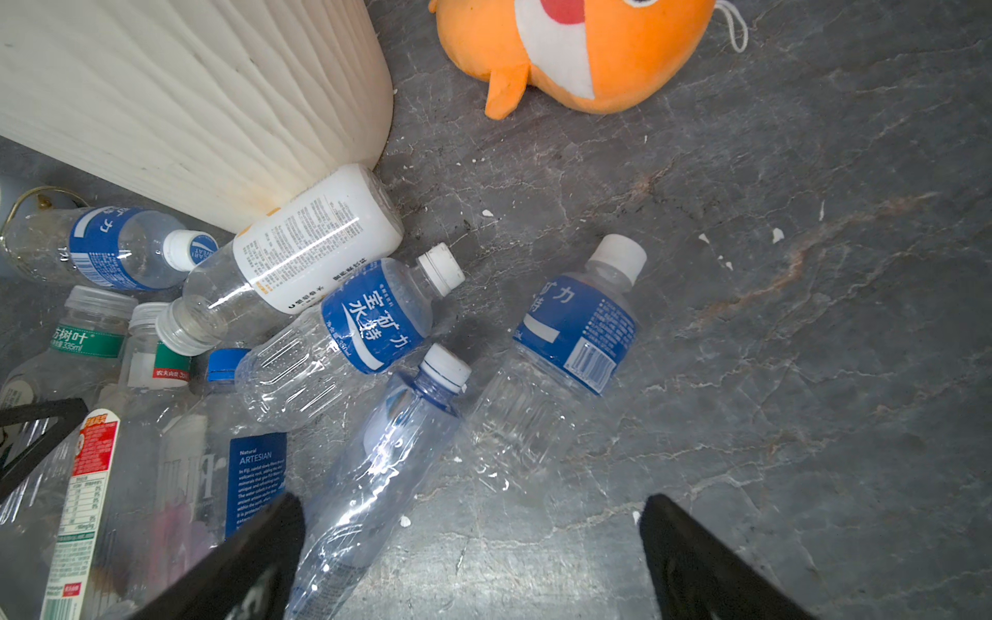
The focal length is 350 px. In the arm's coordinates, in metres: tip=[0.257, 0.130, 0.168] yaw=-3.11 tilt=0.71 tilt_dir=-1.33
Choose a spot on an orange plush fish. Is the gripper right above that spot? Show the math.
Orange plush fish: at (597, 52)
Where the gripper would land: (507, 440)
Error right in the picture ≈ 0.064 m
Error up in the picture ≈ 0.215 m
Picture right, in the arm's axes = (cos(yaw), sin(yaw)) = (cos(-3.11), sin(-3.11)) = (-1.000, -0.032)
Picture up, in the arm's axes = (-sin(yaw), cos(yaw)) = (0.032, -1.000)
Move = error right * picture right + error up * picture up = 0.064 * (-1.000, -0.032) + 0.215 * (0.032, -1.000) = (-0.057, -0.217) m
Target = tip + move = (0.257, 0.130) + (-0.057, -0.217) = (0.200, -0.087) m
Length of the move = sqrt((-0.057)^2 + (-0.217)^2) = 0.224 m
Lined up (within 0.02 m)? 0.224 >= 0.02, so no
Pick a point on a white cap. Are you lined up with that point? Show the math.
White cap: at (621, 252)
Where the gripper would land: (507, 440)
Error right in the picture ≈ 0.074 m
Error up in the picture ≈ 0.108 m
Picture right, in the arm's axes = (cos(yaw), sin(yaw)) = (cos(-3.11), sin(-3.11)) = (-1.000, -0.032)
Picture up, in the arm's axes = (-sin(yaw), cos(yaw)) = (0.032, -1.000)
Move = error right * picture right + error up * picture up = 0.074 * (-1.000, -0.032) + 0.108 * (0.032, -1.000) = (-0.071, -0.110) m
Target = tip + move = (0.257, 0.130) + (-0.071, -0.110) = (0.186, 0.020) m
Length of the move = sqrt((-0.071)^2 + (-0.110)^2) = 0.131 m
Lined up (within 0.02 m)? 0.131 >= 0.02, so no
